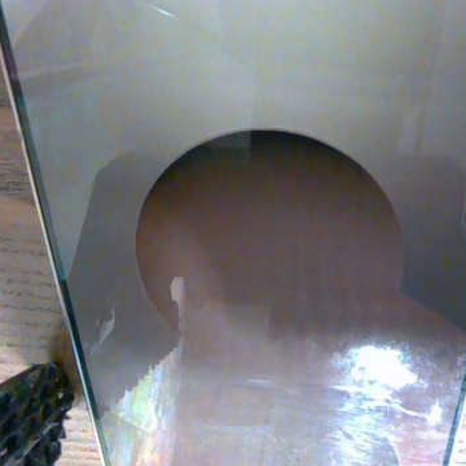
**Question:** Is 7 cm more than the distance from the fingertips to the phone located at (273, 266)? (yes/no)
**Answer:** Yes.

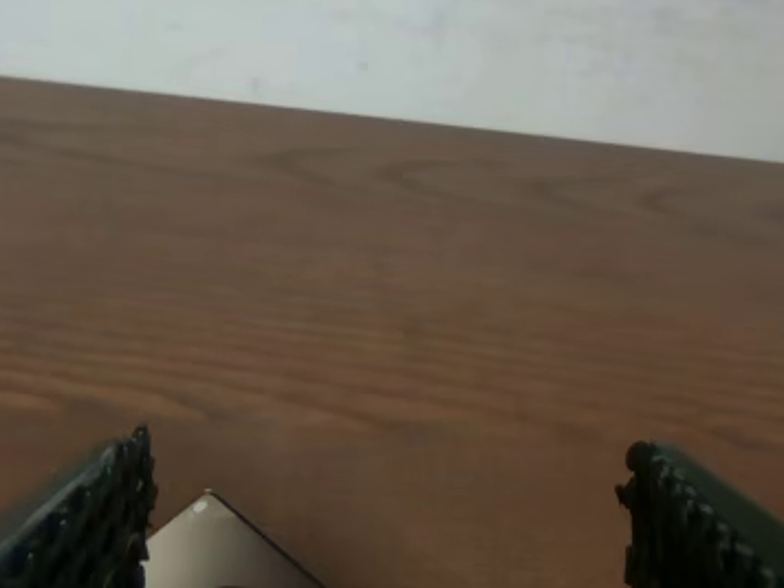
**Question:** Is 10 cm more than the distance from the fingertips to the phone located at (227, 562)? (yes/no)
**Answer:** No.

